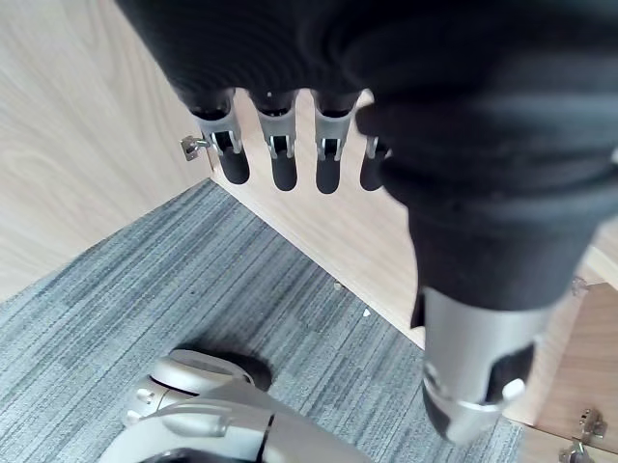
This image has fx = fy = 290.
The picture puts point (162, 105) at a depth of 37.8 centimeters.
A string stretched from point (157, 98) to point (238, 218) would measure 29.2 centimeters.
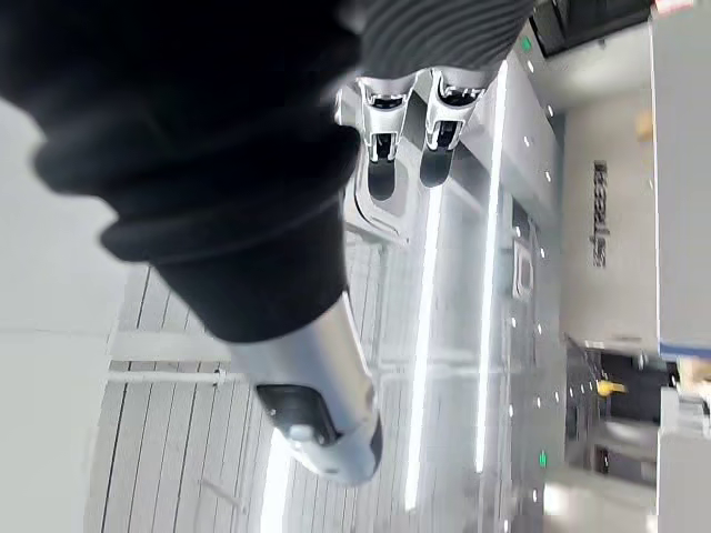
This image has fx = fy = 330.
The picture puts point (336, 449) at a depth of 8.7 centimeters.
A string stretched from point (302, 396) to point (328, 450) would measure 1.7 centimeters.
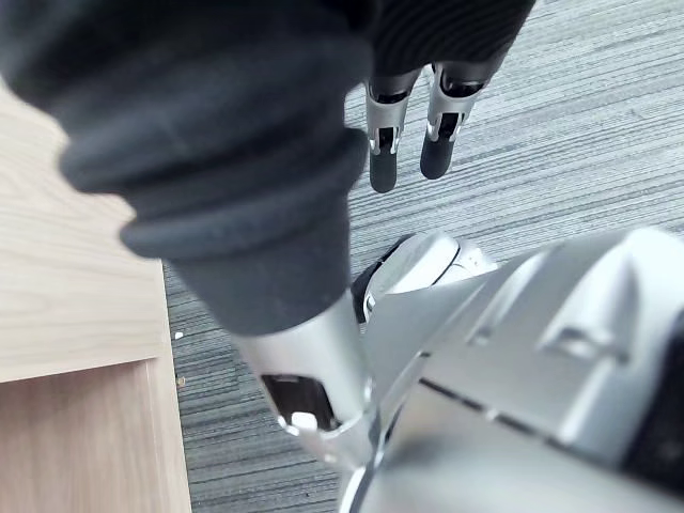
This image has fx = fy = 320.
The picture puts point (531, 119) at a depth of 56.1 centimeters.
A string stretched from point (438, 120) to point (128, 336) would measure 53.6 centimeters.
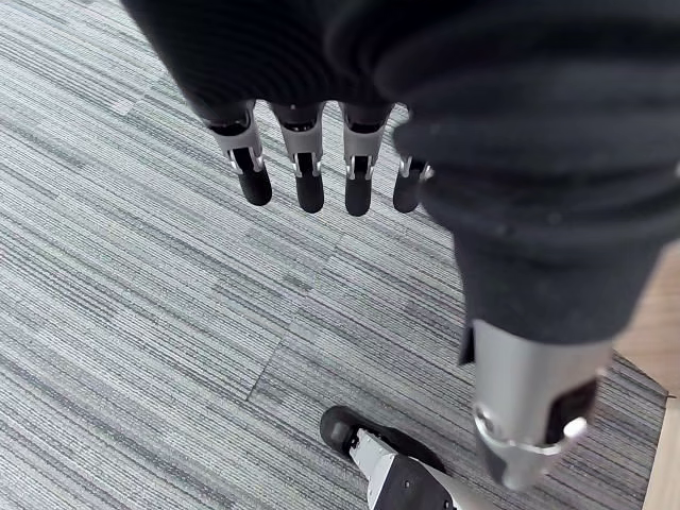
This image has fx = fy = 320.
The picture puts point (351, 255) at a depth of 53.9 centimeters.
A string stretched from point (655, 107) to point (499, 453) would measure 7.0 centimeters.
